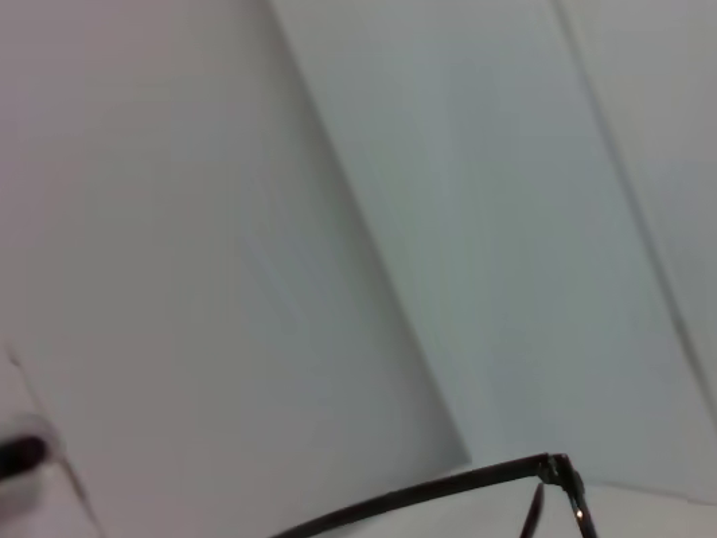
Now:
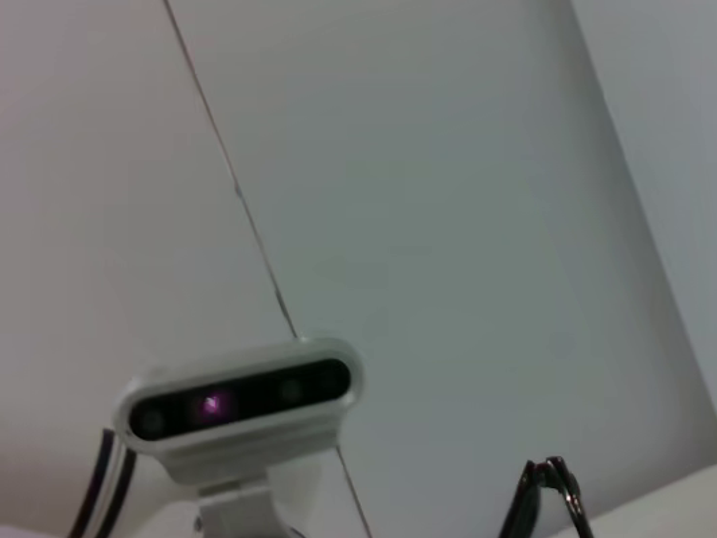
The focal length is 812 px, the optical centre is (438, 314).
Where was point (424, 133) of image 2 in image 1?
[167, 192]
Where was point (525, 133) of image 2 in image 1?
[269, 187]
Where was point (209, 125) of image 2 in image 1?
out of view
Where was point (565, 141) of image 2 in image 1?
[308, 193]
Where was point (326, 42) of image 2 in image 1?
[55, 108]
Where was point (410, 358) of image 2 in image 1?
[172, 411]
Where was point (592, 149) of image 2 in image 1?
[335, 199]
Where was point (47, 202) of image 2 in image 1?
out of view
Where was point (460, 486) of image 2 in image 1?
[234, 530]
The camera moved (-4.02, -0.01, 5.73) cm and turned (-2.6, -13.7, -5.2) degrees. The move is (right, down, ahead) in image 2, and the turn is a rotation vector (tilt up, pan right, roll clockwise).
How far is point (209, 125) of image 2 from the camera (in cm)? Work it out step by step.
Match in image 1: out of view, so can't triangulate
Depth by eye ≈ 68.2 cm
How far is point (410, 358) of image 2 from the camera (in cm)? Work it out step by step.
Match in image 1: (172, 411)
Lens distortion: small
With the camera's turn undone = (172, 411) rotated by (2.6, 13.7, 5.2) degrees = (370, 355)
Parallax in x = 370 − 410 = -40 px
Pixels from centre = 370 − 438 = -68 px
Depth = (focal length × move right − pixels from centre × move ahead) ÷ parallax = (812 × (-4.02) − (-68) × 5.73) ÷ (-40) = (-3264.24 − (-389.64)) ÷ (-40) = -2874.6 ÷ (-40) = 71.9 cm
